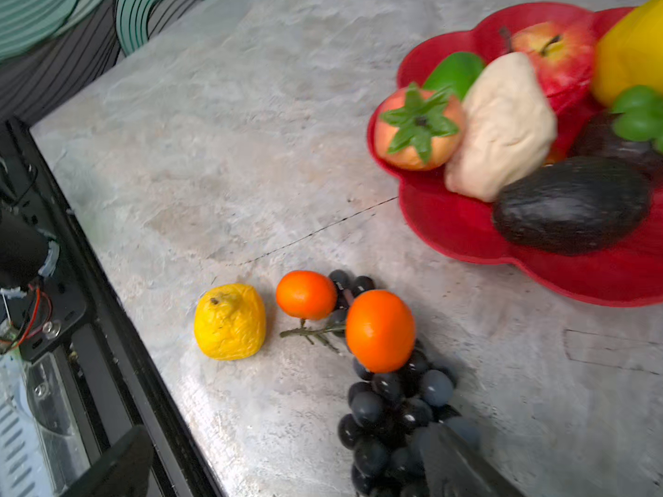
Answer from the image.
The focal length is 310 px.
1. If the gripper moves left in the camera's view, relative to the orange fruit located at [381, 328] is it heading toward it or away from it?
away from it
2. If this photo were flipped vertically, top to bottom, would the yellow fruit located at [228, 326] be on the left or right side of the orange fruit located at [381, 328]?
left
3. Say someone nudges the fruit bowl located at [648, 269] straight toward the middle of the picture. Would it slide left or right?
left
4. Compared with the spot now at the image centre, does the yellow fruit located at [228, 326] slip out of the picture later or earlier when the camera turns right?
earlier
